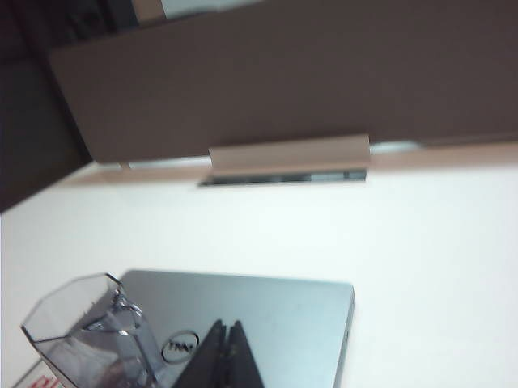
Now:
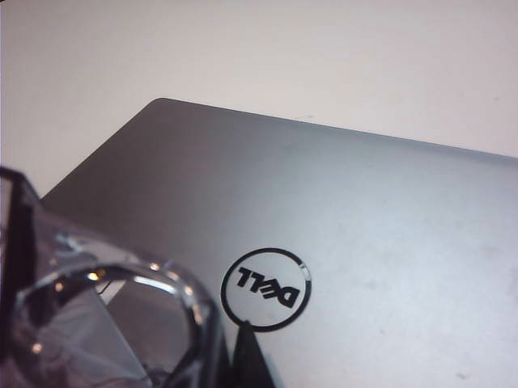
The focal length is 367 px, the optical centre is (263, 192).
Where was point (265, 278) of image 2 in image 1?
[180, 344]
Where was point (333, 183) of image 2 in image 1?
[214, 300]
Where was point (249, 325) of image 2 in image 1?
[172, 362]
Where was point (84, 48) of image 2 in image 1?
[77, 240]
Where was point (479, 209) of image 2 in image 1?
[269, 302]
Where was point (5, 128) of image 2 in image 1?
[29, 298]
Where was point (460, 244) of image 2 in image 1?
[259, 316]
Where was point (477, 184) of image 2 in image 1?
[270, 292]
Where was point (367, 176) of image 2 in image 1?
[229, 295]
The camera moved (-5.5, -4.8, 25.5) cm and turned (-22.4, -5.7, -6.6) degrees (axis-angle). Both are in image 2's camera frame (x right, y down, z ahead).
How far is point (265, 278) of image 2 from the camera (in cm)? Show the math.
Match in image 1: (180, 344)
Lens distortion: small
Without the rotation = (180, 344) rotated by (22.4, 5.7, 6.6) degrees = (215, 184)
Shift in y = 184 - 278 = -94 px
Pixels from centre = 184 - 192 = -8 px
Depth = (focal length * move down - pixels from centre * move ahead) / shift = (367 * (-4.8) - (-8) * 25.5) / (-94) = (-1761.6 - (-204)) / (-94) = -1557.6 / (-94) = 16.6 cm
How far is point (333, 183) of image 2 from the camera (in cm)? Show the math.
Match in image 1: (214, 300)
Lens distortion: small
Without the rotation = (214, 300) rotated by (22.4, 5.7, 6.6) degrees = (249, 149)
Shift in x = 249 - 333 = -84 px
Pixels from centre = 249 - 263 = -14 px
Depth = (focal length * move right - pixels from centre * move ahead) / shift = (367 * (-5.5) - (-14) * 25.5) / (-84) = (-2018.5 - (-357)) / (-84) = -1661.5 / (-84) = 19.8 cm
